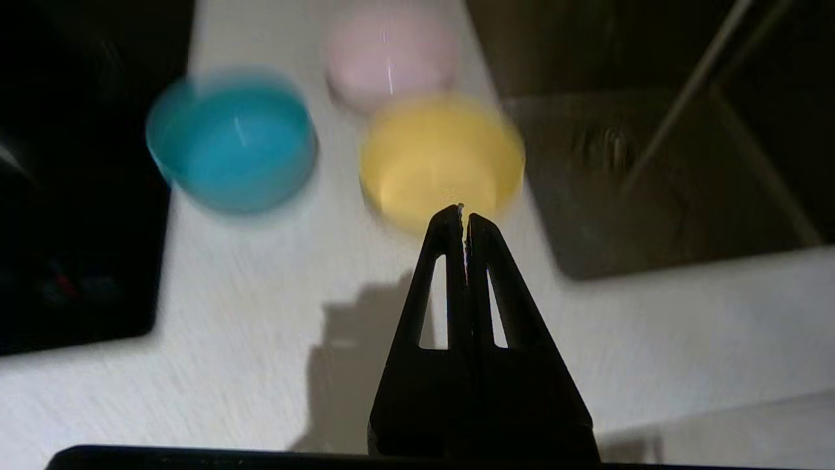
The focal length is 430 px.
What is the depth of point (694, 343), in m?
0.310
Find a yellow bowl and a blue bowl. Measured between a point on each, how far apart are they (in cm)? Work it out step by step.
Yellow bowl: pixel (440, 157), depth ≈ 37.2 cm
Blue bowl: pixel (232, 147), depth ≈ 36.7 cm
Offset in the image plane ≈ 18.1 cm
Depth offset = 37.2 − 36.7 = 0.5 cm
Total distance = √(offset in the image plane² + depth offset²) = √(18.1² + 0.5²) = 18.1 cm
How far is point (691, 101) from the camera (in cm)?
70.0
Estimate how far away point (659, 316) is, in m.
0.318
